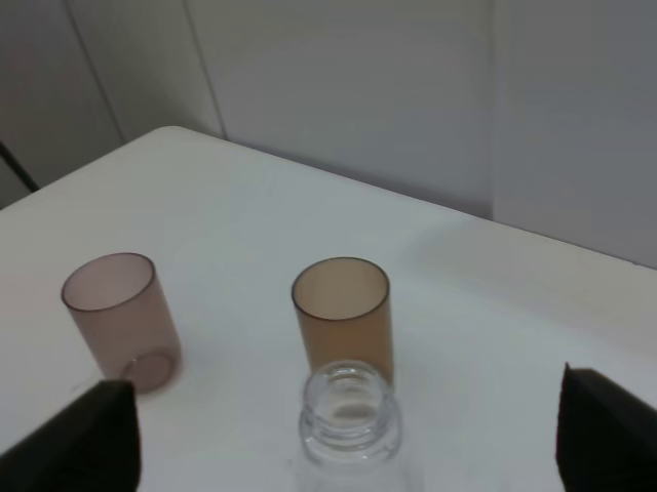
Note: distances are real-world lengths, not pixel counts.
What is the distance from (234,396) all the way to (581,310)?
0.286 meters

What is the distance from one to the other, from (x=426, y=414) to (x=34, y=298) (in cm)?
38.0

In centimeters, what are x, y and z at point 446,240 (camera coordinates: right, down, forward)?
(11.0, -0.6, 59.9)

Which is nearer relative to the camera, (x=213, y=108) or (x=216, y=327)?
(x=216, y=327)

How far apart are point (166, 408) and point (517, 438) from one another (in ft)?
0.820

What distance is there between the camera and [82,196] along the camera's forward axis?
28.92 inches

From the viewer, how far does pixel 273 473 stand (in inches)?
16.25

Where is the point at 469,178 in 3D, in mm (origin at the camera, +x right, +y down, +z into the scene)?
(137, -67, 616)

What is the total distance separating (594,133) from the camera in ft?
1.658

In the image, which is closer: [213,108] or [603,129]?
[603,129]

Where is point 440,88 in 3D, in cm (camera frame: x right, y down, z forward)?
(10.2, -14.6, 57.9)

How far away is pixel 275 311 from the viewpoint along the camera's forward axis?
21.28 inches

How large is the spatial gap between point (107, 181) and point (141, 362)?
0.347 metres

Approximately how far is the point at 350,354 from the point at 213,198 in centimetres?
33.6

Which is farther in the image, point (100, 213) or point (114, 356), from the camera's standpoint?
point (100, 213)

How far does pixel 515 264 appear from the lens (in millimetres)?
566

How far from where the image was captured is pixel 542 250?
0.582 meters

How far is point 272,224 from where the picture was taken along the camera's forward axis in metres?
0.647

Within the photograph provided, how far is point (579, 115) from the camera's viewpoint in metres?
0.504

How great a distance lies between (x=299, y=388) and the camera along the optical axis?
469mm

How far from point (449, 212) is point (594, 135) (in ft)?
0.557
